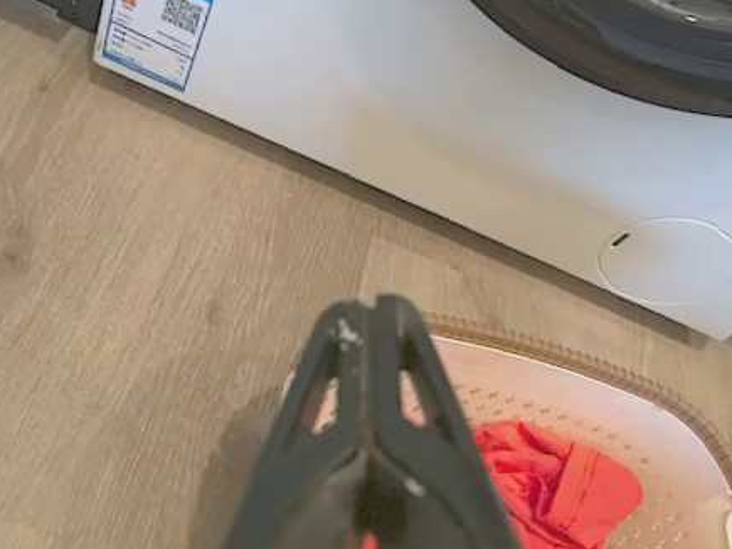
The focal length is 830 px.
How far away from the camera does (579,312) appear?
73.6cm

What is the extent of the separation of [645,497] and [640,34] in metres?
0.292

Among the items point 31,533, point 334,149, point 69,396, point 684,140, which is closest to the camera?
point 31,533

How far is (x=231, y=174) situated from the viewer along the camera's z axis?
66.8cm

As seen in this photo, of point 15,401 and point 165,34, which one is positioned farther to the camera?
point 165,34

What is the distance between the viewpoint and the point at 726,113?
0.503 meters

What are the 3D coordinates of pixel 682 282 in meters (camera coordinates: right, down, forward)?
(0.268, 0.006, 0.694)

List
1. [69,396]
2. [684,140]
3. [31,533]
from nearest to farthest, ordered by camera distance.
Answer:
[31,533], [69,396], [684,140]

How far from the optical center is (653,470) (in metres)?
0.525

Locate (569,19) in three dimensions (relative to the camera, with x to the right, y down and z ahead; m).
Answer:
(0.121, -0.153, 0.480)

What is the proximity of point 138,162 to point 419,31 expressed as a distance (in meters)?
0.245

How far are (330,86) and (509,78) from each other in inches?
5.25

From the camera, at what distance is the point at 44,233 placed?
0.579 meters

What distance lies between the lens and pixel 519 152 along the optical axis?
615mm

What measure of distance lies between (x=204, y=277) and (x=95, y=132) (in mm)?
149

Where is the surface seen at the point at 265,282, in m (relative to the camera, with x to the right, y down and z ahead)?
(-0.076, 0.005, 0.627)

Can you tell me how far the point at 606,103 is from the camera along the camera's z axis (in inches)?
22.05

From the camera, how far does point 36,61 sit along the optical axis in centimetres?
65.6

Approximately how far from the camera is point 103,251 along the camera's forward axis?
58.7 cm

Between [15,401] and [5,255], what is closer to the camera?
[15,401]

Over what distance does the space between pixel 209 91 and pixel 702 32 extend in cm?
36.0

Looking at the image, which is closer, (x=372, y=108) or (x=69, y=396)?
(x=69, y=396)

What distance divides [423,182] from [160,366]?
251mm
